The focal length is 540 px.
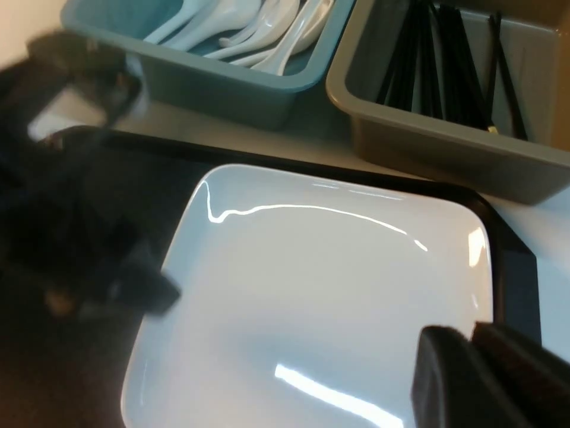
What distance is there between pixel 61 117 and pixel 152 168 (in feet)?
0.354

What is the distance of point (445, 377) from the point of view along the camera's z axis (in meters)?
0.098

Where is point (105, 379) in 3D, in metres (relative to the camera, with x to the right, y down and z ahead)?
(-0.123, 0.113, 0.363)

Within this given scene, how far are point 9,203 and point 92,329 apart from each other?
6.17 inches

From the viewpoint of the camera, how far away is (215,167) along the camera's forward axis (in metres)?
0.456

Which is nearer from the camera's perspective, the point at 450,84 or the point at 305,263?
the point at 305,263

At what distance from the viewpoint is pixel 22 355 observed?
1.204ft

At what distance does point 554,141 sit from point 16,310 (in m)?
0.472

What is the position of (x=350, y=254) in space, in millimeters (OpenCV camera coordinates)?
(52, 32, 429)

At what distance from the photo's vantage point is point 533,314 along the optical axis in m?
0.394

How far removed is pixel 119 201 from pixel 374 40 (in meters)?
0.277

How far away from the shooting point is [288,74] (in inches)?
20.82

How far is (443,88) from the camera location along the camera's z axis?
534 millimetres

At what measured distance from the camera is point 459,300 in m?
0.413

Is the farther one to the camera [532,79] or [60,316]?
[532,79]

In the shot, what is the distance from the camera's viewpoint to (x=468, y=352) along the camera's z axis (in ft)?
0.347

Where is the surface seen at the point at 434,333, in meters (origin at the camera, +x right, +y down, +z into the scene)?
(0.031, 0.025, 0.115)

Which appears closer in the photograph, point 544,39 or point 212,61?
point 212,61

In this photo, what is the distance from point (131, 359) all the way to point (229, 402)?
7.5 cm

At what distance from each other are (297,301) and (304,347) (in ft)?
0.117

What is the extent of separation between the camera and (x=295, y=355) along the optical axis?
1.256ft
